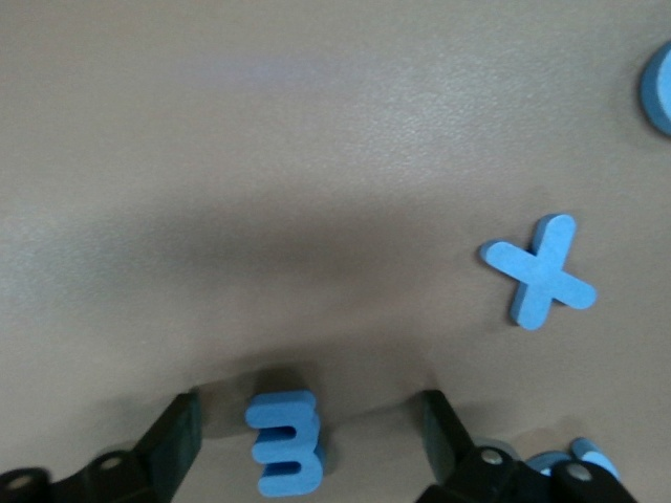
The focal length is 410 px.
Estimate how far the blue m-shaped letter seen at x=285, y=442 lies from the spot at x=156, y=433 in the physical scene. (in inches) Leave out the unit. 1.7
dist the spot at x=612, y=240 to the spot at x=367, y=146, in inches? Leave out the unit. 3.3
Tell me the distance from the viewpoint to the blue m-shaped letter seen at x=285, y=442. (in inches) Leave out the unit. 5.5
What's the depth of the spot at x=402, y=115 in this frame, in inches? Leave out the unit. 5.0
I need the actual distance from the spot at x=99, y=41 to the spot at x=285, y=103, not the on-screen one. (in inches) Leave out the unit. 2.4
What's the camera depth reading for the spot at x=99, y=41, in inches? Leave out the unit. 4.9
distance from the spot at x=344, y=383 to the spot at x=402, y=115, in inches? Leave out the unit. 3.6
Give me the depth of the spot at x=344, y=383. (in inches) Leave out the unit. 5.6
